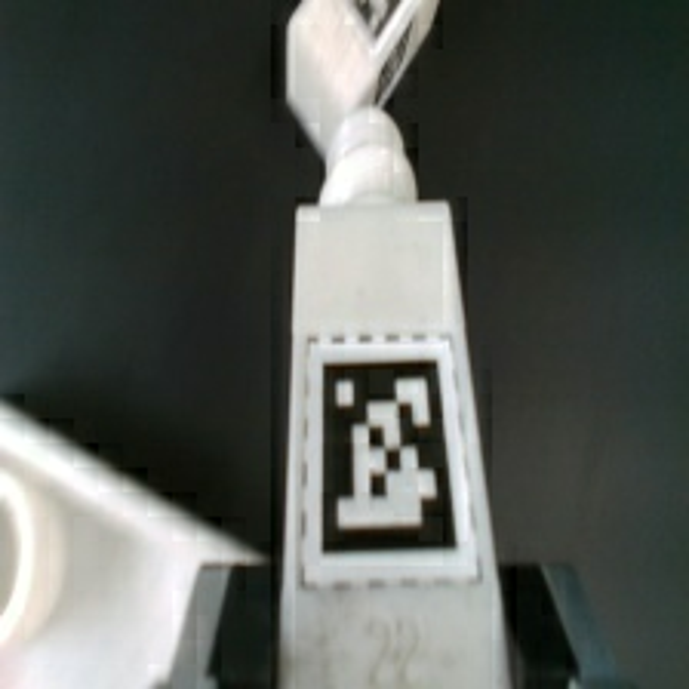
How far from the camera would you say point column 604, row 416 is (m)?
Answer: 0.20
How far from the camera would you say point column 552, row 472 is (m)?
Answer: 0.20
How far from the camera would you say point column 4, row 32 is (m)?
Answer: 0.20
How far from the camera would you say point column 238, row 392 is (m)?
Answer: 0.18
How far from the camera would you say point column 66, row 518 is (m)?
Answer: 0.17
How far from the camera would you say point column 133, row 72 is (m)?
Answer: 0.20
